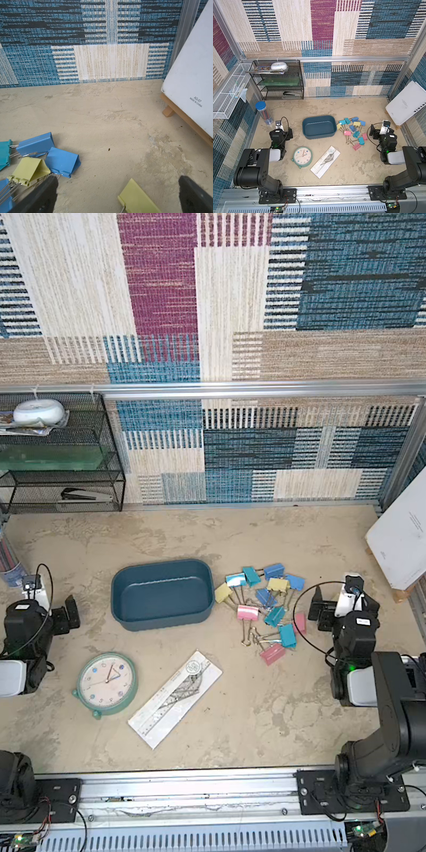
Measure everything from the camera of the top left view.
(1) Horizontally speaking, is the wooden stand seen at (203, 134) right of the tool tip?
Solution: yep
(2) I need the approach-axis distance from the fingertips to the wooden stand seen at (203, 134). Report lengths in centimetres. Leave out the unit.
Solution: 12
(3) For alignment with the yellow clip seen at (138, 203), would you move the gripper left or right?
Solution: right
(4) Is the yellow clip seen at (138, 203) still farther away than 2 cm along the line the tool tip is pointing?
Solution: yep
